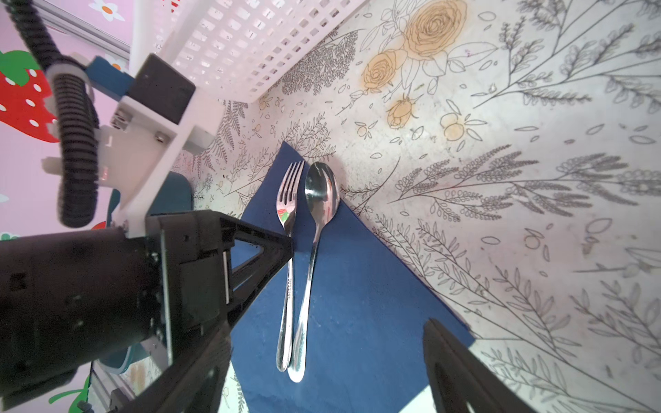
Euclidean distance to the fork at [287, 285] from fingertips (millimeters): 112
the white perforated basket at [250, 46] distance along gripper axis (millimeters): 159
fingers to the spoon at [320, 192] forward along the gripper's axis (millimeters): 103
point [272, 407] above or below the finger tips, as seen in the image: below
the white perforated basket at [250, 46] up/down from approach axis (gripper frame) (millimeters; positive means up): 108
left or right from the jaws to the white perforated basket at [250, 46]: left
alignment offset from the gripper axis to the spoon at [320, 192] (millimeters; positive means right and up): -3, 11
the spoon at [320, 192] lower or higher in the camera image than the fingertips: higher
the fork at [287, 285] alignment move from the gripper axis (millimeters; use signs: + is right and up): -32, -64
